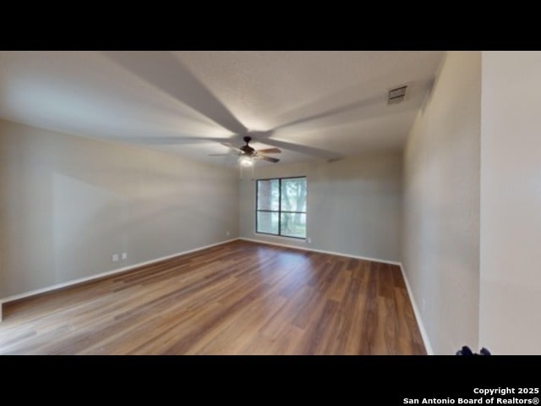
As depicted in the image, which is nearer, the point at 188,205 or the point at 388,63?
the point at 388,63

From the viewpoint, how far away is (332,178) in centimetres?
449

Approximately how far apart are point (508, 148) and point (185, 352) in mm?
2332

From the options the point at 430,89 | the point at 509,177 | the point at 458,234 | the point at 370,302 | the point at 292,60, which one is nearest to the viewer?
the point at 509,177

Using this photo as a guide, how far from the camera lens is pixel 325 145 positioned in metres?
3.32

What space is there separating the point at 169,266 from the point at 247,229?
271 cm

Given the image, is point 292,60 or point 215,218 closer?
point 292,60

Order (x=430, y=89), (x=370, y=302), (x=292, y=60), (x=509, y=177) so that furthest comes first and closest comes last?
1. (x=370, y=302)
2. (x=430, y=89)
3. (x=292, y=60)
4. (x=509, y=177)

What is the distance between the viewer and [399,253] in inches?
146

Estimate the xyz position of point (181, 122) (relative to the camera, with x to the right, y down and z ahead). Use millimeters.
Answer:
(-1157, -1047, 2334)

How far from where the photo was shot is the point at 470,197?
833 mm

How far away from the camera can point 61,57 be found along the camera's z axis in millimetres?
1259

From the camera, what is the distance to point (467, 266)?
0.86 meters

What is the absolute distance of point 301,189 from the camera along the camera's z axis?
16.7ft

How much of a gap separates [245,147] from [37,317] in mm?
3227

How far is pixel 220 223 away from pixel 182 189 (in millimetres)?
1542

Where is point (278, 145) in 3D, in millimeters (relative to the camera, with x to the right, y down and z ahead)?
(150, -1067, 3365)

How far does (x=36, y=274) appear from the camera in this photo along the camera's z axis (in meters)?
2.58

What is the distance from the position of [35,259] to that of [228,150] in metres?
3.34

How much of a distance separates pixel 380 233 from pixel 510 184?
3.77 metres

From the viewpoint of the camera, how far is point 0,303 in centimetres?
221

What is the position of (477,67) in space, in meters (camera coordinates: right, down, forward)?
(0.87, -0.57, 0.76)

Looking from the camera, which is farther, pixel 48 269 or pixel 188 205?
pixel 188 205
